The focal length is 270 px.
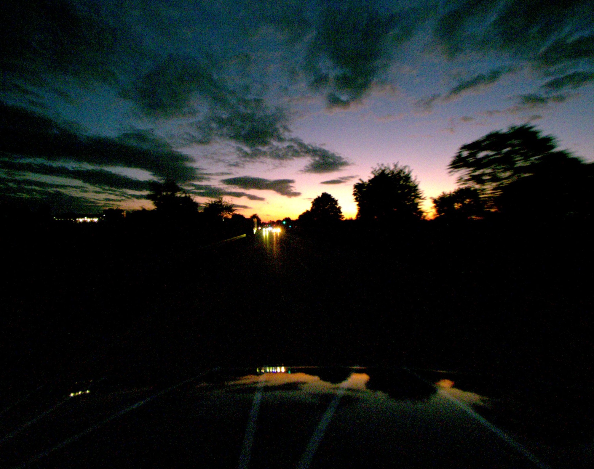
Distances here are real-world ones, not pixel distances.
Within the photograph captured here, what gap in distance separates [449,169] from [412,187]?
15566 millimetres

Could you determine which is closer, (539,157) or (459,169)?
(539,157)

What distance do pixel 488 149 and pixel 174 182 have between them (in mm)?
48720

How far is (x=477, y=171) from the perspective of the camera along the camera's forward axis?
28.1m

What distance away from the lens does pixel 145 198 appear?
49689 mm

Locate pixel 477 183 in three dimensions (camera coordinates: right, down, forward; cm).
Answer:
(1796, -525, 3002)

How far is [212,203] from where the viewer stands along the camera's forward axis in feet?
241

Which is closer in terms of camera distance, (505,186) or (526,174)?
(526,174)

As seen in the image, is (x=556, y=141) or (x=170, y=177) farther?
(x=170, y=177)

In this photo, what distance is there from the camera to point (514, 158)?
2621 centimetres

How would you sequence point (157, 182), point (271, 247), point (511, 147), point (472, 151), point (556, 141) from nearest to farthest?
point (271, 247) < point (556, 141) < point (511, 147) < point (472, 151) < point (157, 182)

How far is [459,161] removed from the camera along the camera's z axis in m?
27.7

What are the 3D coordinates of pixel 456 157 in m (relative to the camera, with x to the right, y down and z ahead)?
(15.65, -7.81, 29.31)

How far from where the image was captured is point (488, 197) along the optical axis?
26725mm

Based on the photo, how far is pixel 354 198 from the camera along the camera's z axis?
5327cm

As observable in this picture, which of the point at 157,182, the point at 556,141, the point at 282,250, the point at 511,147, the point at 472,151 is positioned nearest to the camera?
the point at 282,250

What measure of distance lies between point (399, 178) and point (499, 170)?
21.3 m

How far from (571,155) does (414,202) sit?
20255 millimetres

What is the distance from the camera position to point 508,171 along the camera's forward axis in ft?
89.7

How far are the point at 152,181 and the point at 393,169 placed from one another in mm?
44022

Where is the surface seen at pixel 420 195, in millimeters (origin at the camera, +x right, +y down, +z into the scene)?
(18438, -6194, 44454)

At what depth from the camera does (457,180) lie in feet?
103

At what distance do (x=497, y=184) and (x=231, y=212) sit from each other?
61.9 m
